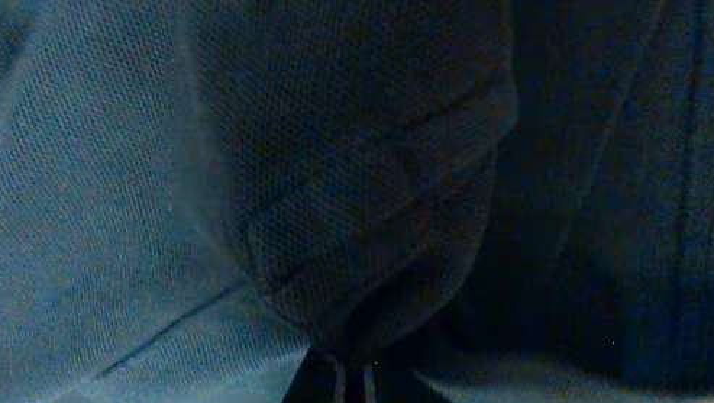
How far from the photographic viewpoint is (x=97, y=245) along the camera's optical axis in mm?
111

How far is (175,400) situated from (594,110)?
117 millimetres

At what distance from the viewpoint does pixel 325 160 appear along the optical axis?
0.294 ft

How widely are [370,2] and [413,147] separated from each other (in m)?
0.03

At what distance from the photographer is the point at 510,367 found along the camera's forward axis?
0.10 metres

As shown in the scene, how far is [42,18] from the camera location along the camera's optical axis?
0.10 meters

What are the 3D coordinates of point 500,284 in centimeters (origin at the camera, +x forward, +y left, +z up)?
(10.3, -3.1, -1.8)

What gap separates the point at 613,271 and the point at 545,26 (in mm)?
52

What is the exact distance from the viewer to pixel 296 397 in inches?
2.58

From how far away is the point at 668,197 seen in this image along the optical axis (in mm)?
92

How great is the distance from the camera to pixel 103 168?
104 mm

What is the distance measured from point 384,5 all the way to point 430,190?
3.6 centimetres

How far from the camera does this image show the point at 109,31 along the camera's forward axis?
9.3cm

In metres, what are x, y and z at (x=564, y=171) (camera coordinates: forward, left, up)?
(0.093, -0.041, 0.006)

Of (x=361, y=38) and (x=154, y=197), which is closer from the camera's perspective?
(x=361, y=38)

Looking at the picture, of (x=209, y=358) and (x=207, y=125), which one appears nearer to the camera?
(x=207, y=125)

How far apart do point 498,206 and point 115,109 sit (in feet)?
0.27

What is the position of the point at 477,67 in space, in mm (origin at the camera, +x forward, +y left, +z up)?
(88, -23, 25)

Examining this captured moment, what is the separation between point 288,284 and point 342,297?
0.035ft

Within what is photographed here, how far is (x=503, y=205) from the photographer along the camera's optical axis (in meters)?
0.10
